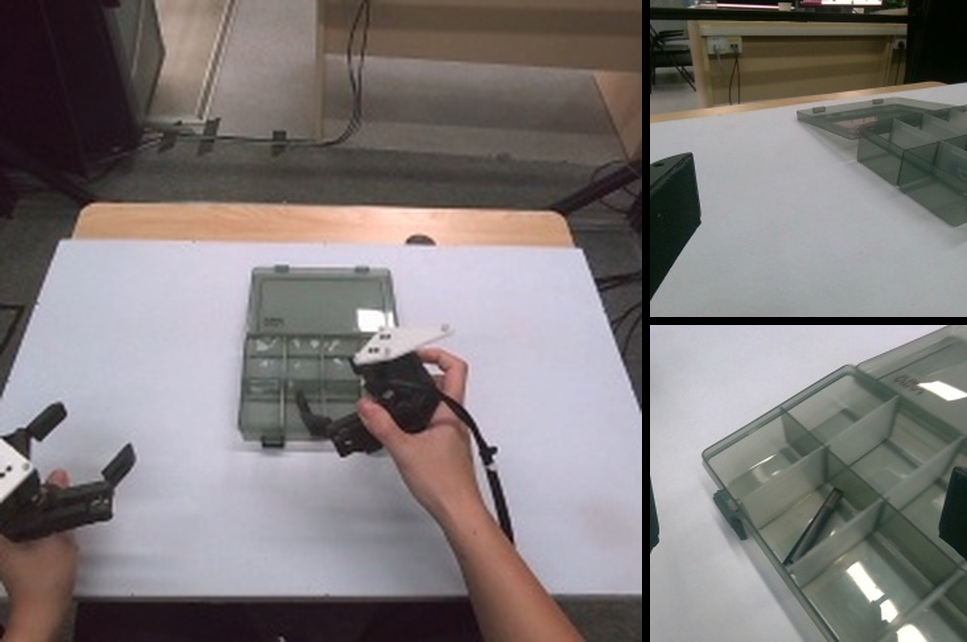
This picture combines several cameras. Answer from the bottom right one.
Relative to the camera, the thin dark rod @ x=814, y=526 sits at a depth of 190 mm.
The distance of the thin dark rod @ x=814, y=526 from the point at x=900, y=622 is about 72 mm.
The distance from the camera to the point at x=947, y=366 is 263 mm.
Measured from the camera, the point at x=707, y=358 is 311 mm away.
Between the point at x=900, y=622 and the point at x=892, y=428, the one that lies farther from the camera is the point at x=892, y=428.
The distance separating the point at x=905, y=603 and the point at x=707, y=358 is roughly 303 mm.
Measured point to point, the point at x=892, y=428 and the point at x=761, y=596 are 150 mm apart.
